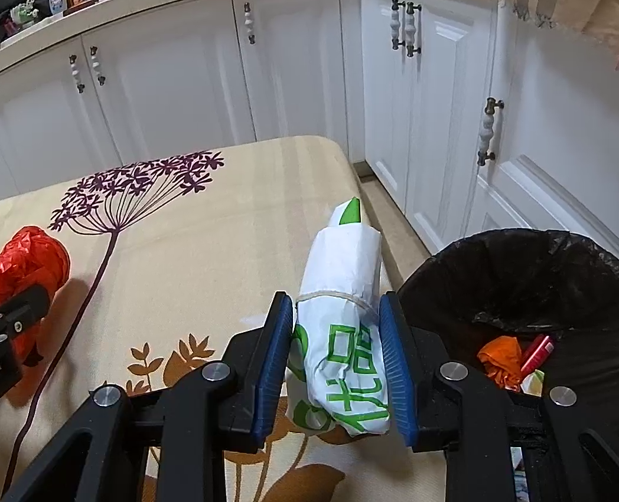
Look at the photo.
Roughly how far is the point at (322, 249) from the point at (398, 217) in the actual scene?
=> approximately 988 mm
I'd like to know the distance between the point at (233, 87) and the point at (523, 0).
=> approximately 832 mm
The point at (322, 249) is how far from the camera?
=> approximately 133 mm
Compute the norm of the vector from the point at (482, 389) to the point at (203, 321).
=> approximately 145 mm
